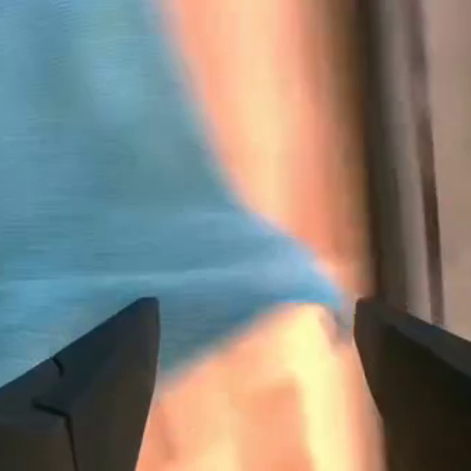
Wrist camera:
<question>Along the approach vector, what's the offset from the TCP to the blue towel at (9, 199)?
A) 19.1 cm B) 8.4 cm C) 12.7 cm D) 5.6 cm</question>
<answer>D</answer>
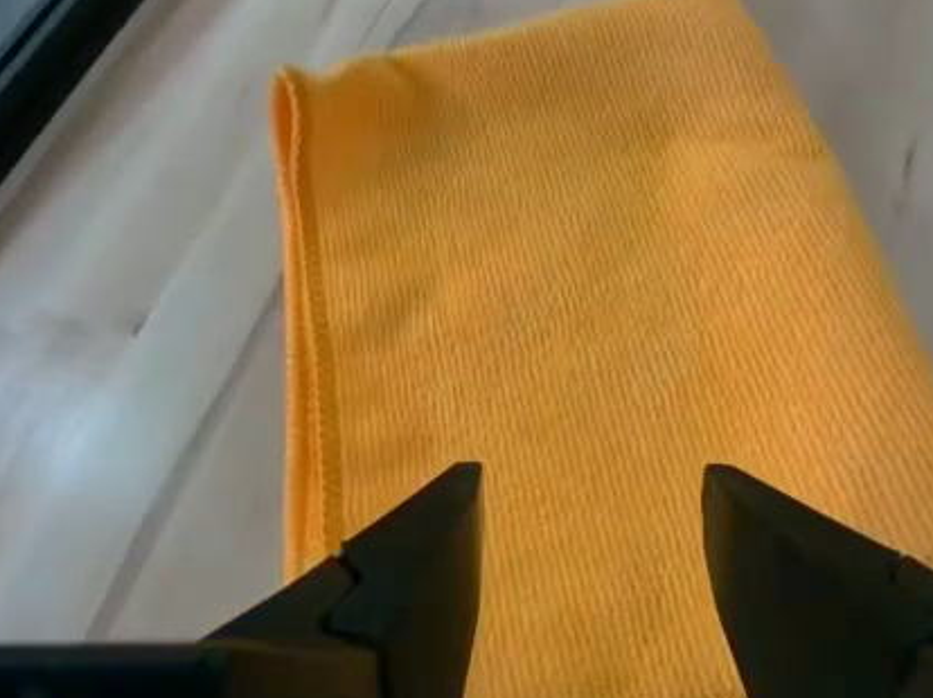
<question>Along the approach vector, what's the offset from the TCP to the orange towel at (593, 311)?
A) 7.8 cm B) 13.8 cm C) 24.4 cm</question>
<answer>A</answer>
